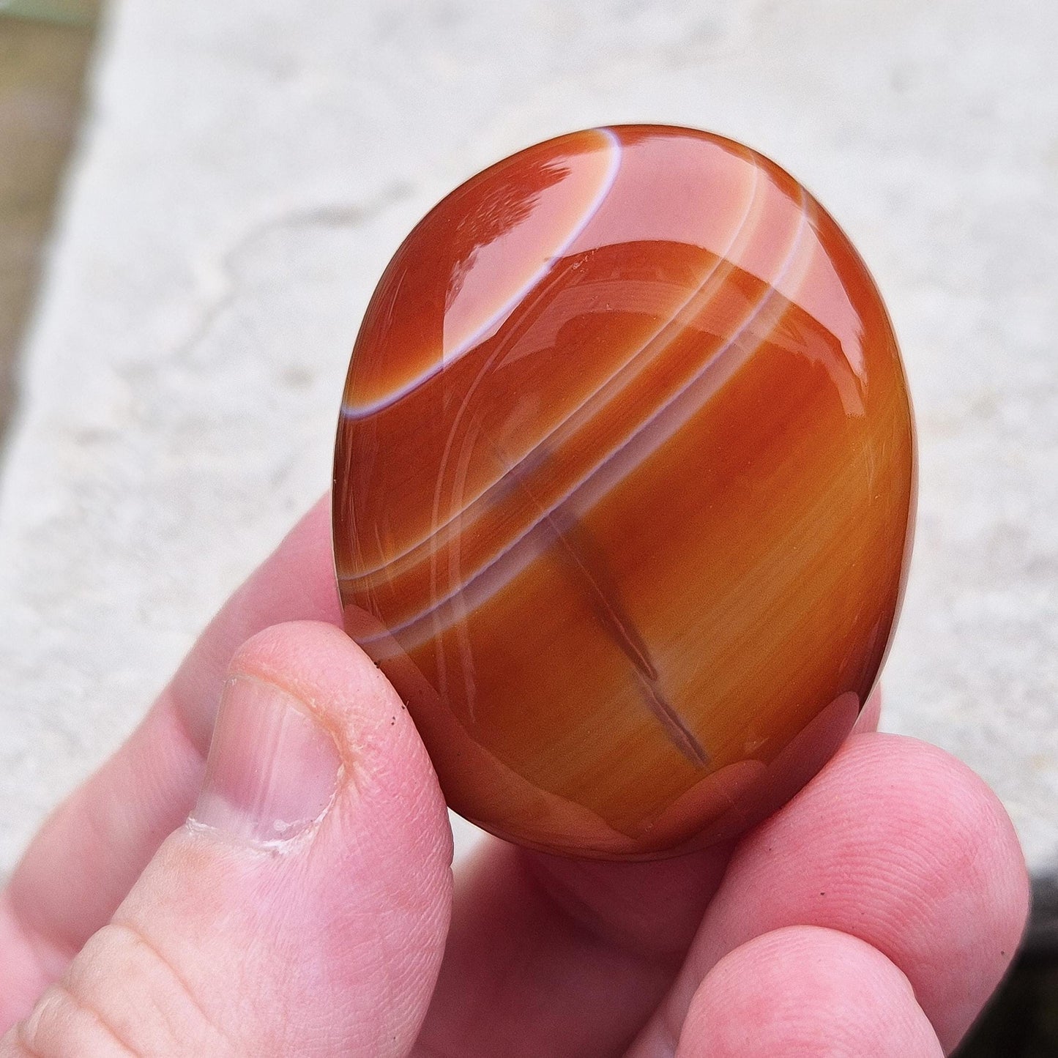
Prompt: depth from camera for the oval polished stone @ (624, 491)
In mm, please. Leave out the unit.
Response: 150

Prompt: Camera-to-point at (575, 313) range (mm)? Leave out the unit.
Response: 151

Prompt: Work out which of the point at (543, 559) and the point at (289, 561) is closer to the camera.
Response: point at (543, 559)

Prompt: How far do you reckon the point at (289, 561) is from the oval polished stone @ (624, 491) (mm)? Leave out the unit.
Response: 57

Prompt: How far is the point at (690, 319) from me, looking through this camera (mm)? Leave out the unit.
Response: 151

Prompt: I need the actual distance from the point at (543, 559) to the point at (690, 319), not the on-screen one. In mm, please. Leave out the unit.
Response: 22

